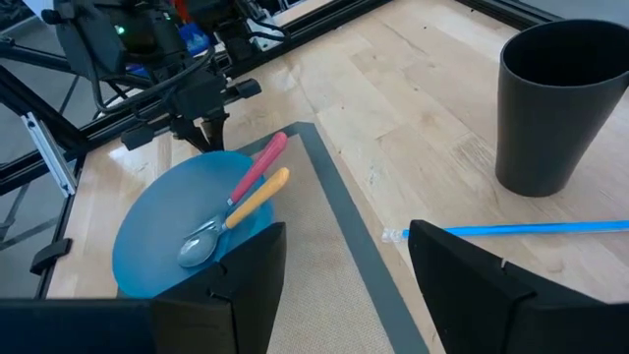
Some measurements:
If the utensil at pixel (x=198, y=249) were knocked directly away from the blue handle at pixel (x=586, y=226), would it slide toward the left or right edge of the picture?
left
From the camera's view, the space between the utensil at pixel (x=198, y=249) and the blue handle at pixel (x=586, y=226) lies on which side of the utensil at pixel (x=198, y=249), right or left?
right
